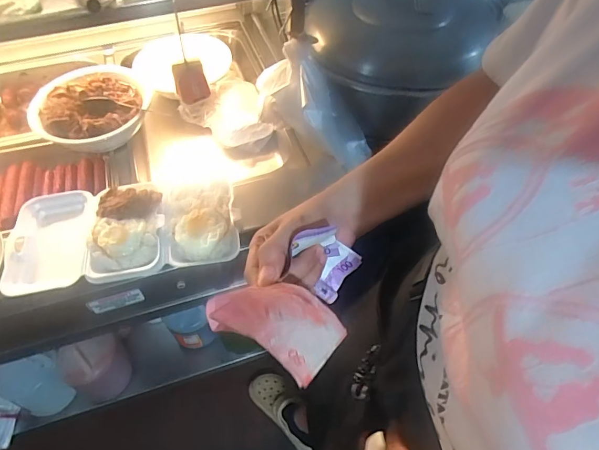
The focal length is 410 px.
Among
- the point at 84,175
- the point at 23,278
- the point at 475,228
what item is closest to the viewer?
the point at 475,228

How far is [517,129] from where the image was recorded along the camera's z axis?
0.764 ft

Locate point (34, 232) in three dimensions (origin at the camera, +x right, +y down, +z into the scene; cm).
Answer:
(-42.6, 1.2, 64.1)

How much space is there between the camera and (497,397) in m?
0.193

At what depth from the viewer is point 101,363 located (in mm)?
1046

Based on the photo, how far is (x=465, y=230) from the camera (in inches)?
9.20

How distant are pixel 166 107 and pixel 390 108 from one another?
1.537 ft

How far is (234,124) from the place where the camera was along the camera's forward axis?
84.2cm

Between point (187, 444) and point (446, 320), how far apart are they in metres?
1.134

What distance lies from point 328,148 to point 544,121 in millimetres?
583

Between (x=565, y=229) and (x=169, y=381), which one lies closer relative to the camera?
(x=565, y=229)

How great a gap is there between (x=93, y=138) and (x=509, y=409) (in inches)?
28.21

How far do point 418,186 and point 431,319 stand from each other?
5.12 inches

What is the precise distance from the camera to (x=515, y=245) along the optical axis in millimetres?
211

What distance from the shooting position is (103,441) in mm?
1132

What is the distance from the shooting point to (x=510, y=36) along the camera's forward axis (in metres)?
0.339

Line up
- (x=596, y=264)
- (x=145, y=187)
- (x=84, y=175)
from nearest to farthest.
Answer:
1. (x=596, y=264)
2. (x=145, y=187)
3. (x=84, y=175)

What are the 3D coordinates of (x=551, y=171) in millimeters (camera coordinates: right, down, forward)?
(124, -27, 209)

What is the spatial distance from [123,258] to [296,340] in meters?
0.409

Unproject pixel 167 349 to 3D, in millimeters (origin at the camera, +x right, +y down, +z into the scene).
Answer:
(-379, 353, 1172)

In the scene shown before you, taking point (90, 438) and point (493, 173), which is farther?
point (90, 438)

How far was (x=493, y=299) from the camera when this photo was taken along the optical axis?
0.208 meters

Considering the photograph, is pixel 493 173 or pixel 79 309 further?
pixel 79 309
